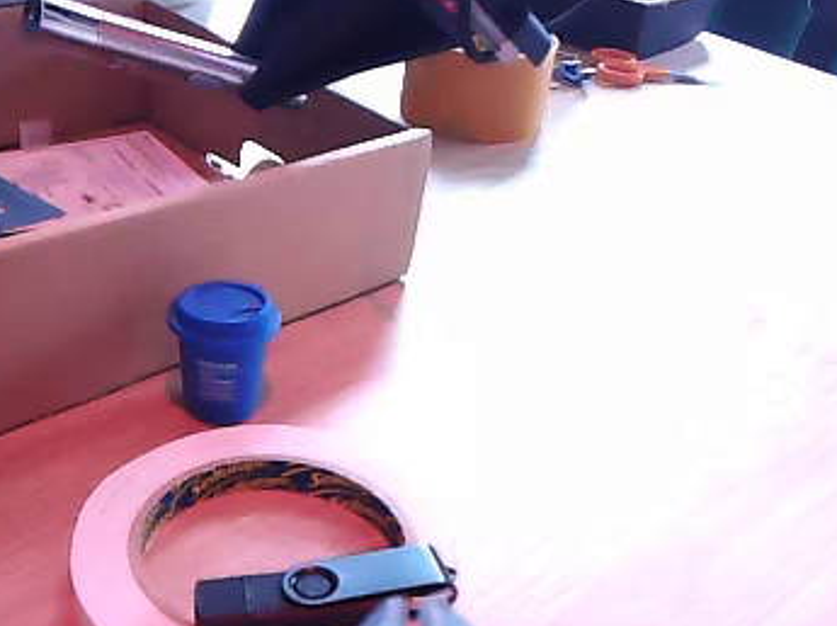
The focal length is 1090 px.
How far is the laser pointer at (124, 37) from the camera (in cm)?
38.0
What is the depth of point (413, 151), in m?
0.436
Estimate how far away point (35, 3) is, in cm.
36.8
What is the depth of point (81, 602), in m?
0.289
